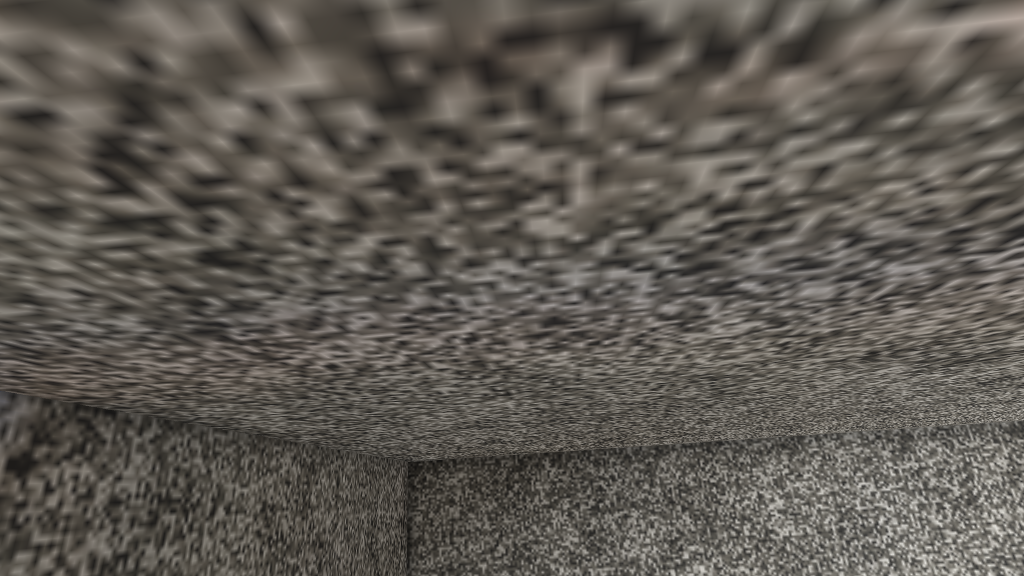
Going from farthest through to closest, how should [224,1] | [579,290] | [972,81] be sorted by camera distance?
1. [579,290]
2. [972,81]
3. [224,1]

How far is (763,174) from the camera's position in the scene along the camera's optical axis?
5.69 inches

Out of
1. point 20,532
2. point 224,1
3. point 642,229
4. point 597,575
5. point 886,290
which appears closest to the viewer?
point 224,1

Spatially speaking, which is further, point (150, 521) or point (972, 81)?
point (150, 521)

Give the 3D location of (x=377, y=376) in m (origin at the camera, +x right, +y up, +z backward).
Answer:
(-0.088, -0.058, -0.350)

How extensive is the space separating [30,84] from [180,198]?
4.2 cm

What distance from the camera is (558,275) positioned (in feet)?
0.67

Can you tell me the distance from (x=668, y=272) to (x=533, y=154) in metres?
0.10

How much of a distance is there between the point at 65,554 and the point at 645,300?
0.41 meters

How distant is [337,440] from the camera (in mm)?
688

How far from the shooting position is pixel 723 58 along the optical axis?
104mm

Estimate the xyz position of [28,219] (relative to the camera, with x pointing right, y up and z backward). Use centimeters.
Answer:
(-13.0, 1.8, -14.4)

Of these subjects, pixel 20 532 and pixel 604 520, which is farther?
pixel 604 520

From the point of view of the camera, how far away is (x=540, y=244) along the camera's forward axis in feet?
0.58

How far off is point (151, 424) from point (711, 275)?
1.503 ft

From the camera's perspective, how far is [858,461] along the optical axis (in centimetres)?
107.3

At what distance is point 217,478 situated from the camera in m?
0.52

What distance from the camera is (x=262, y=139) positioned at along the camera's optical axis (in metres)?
0.12

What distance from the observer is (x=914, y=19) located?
0.320ft

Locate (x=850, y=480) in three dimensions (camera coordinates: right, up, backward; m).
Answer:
(0.672, -0.382, -1.063)

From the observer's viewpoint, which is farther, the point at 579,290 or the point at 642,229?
the point at 579,290

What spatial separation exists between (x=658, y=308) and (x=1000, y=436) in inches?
49.20
